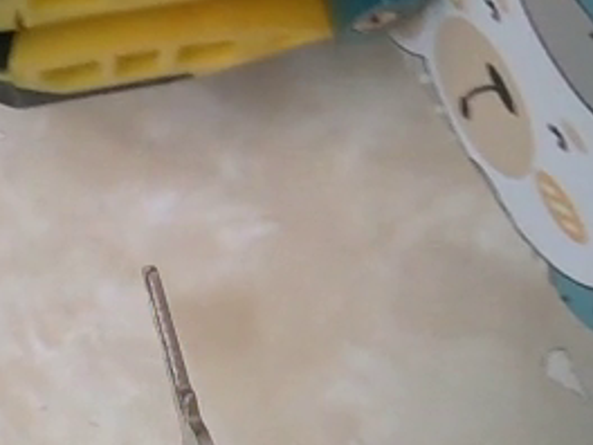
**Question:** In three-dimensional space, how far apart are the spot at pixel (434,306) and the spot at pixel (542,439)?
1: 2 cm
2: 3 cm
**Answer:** 2

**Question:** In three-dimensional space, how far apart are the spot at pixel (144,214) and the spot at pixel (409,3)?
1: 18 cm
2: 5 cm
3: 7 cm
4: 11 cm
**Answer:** 4

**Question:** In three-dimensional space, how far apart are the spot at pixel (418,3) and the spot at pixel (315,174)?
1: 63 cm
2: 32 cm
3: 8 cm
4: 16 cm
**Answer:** 3

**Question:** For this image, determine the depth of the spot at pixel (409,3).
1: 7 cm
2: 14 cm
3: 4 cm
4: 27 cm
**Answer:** 2

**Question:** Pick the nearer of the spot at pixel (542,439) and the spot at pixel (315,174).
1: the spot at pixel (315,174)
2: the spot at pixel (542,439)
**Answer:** 2

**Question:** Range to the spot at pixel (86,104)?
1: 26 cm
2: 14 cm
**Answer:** 1

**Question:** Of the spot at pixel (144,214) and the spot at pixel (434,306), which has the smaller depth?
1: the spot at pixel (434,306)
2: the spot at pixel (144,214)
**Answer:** 1

